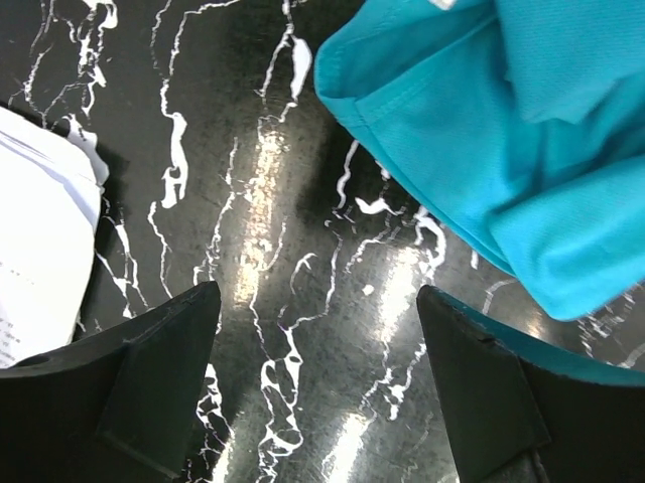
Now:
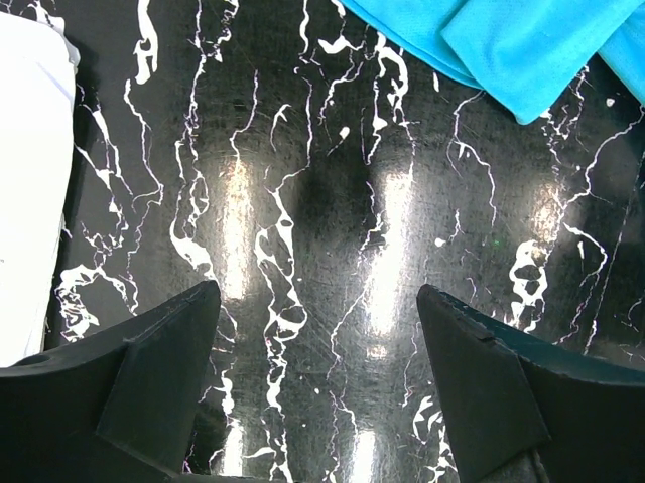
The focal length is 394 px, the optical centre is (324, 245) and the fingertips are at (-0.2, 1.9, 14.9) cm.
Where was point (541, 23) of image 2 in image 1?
[603, 237]
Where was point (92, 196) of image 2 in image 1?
[107, 300]
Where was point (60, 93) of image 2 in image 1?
[84, 216]
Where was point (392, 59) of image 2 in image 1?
[432, 229]
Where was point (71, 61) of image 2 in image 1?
[97, 184]
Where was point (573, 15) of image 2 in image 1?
[640, 236]
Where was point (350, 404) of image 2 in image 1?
out of view
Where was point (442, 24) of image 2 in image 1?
[492, 213]
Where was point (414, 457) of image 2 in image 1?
out of view
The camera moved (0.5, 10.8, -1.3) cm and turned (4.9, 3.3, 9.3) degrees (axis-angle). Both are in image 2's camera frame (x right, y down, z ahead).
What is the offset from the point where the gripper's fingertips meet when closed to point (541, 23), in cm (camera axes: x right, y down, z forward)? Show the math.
Same point in image 1: (603, 237)
Lens distortion: small
With the camera's turn undone = (603, 237) rotated by (-4.9, -3.3, -9.3) degrees = (568, 229)
Shift in y = 229 - 23 = 206 px
Pixels from centre = 229 - 245 = -16 px
Depth = (focal length * move down - pixels from centre * move ahead) / shift = (394 * 10.8 - (-16) * (-1.3)) / 206 = (4255.2 - 20.8) / 206 = 4234.4 / 206 = 20.6 cm
Right of the camera ~ 11.5 cm
Down from the camera ~ -11.8 cm
Offset = (right, down, depth) - fingertips = (11.5, -11.8, 20.6) - (-0.2, 1.9, 14.9) = (11.7, -13.7, 5.7) cm
Between the fingers? no
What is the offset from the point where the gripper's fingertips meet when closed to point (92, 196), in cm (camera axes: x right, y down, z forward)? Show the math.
Same point in image 1: (107, 300)
Lens distortion: small
With the camera's turn undone = (107, 300) rotated by (-4.9, -3.3, -9.3) degrees = (87, 376)
Shift in y = 376 - 196 = 180 px
Pixels from centre = 376 - 245 = 131 px
Depth = (focal length * move down - pixels from centre * move ahead) / shift = (394 * 10.8 - 131 * (-1.3)) / 180 = (4255.2 - (-170.3)) / 180 = 4425.5 / 180 = 24.6 cm
Right of the camera = (x - centre x) * depth / focal length = (92 - 324) * 24.6 / 394 = -14.5 cm
Down from the camera = (y - centre y) * depth / focal length = (196 - 245) * 24.6 / 394 = -3.1 cm
Offset = (right, down, depth) - fingertips = (-14.5, -3.1, 24.6) - (-0.2, 1.9, 14.9) = (-14.3, -5.0, 9.7) cm
Between the fingers? no
